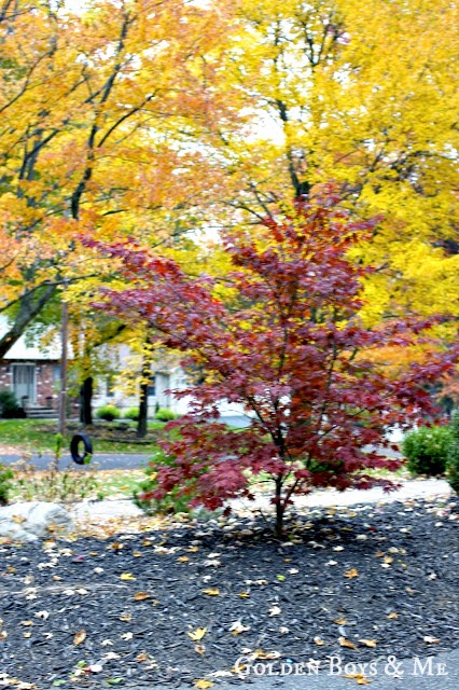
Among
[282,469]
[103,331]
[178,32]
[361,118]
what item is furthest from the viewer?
[103,331]

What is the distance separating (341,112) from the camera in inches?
502

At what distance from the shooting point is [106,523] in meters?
7.54

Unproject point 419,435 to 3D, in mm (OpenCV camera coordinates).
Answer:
(2554, 1208, 10891)

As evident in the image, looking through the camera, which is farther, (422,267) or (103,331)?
(103,331)

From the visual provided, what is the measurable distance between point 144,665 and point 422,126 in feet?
32.3

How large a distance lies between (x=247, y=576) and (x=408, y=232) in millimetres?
8589

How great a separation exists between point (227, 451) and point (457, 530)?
7.14ft

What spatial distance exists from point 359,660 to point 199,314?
2.83 metres

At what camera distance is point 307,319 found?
262 inches

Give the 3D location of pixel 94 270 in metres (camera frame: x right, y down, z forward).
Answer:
(-2.06, -1.14, 12.34)

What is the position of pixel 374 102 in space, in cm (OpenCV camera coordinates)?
(219, -366, 1226)

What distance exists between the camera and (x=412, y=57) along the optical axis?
1210cm

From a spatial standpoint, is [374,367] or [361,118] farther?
[361,118]

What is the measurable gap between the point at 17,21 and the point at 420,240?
6.82 metres

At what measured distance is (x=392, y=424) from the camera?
6.34 metres

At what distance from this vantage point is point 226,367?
20.3ft

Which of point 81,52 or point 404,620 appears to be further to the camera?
point 81,52

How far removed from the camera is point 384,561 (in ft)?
19.4

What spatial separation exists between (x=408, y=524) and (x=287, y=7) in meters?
10.2

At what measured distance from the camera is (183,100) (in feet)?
37.3

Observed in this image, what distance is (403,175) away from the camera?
1388 cm

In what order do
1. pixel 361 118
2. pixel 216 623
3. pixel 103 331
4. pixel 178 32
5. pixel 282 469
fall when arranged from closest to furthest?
pixel 216 623 → pixel 282 469 → pixel 178 32 → pixel 361 118 → pixel 103 331
